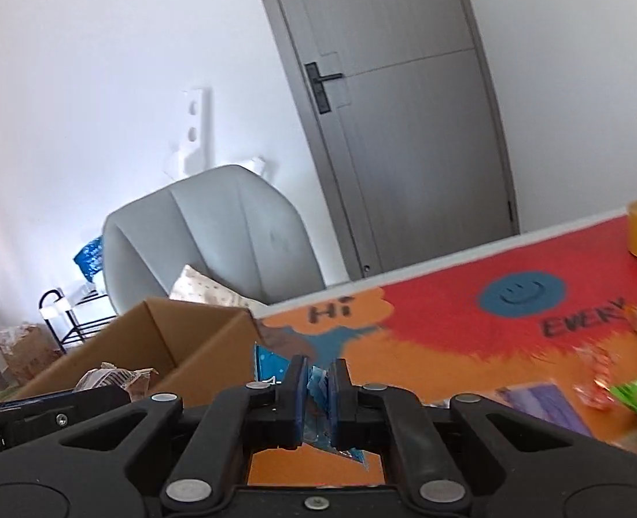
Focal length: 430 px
(1) So how far away from us is pixel <389, 254> in this picture (feet)? Leave out the unit.
Solution: 6.8
(2) So how far away from us is pixel <201, 145> in this picture (feet)? Leave out the unit.
Solution: 5.9
(3) So how far away from us is pixel <22, 212> in this picture (feet)? Leave out the unit.
Solution: 6.6
